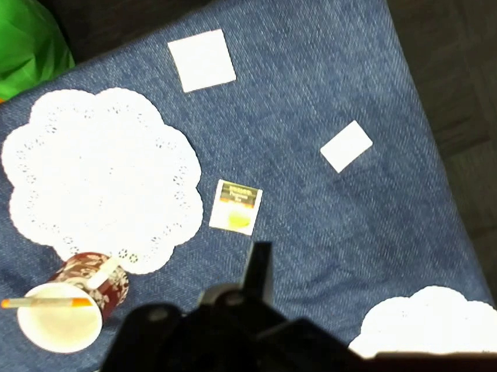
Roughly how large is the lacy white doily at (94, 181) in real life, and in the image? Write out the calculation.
Real span: about 23.0 cm
Endpoints: (13, 184), (199, 178)
Apparent span = sqrt((199 - 13)^2 + (184 - 178)^2) = 186 px
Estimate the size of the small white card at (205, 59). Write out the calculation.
Real span: about 6.4 cm
Endpoints: (177, 68), (228, 53)
Apparent span = sqrt((228 - 177)^2 + (68 - 53)^2) = 53 px
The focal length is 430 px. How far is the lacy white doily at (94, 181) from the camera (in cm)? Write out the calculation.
Depth = focal length * real span / apparent span = 430 * 23.0 / 186 = 53.2 cm
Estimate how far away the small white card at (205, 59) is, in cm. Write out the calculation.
Depth = focal length * real span / apparent span = 430 * 6.4 / 53 = 51.9 cm
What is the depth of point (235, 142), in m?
0.529
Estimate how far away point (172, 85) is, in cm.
50.6
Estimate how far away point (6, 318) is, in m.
0.589
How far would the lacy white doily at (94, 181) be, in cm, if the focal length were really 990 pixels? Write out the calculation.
Depth = focal length * real span / apparent span = 990 * 23.0 / 186 = 122.4 cm
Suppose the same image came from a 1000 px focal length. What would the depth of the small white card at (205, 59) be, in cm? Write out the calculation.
Depth = focal length * real span / apparent span = 1000 * 6.4 / 53 = 120.8 cm
